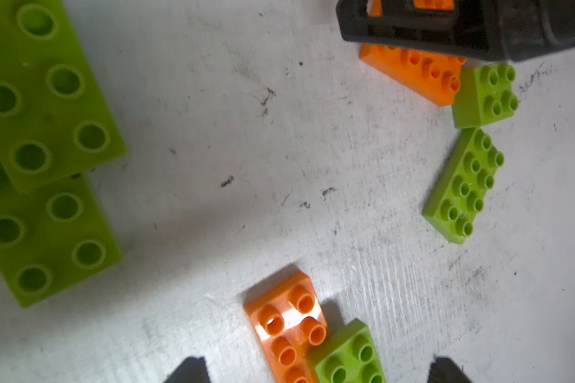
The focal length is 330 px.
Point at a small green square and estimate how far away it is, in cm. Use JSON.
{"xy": [484, 103], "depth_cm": 19.2}
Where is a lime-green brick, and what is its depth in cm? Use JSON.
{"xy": [342, 362], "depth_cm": 15.4}
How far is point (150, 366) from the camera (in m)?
0.13
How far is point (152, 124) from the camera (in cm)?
12.8
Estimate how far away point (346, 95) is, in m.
0.17
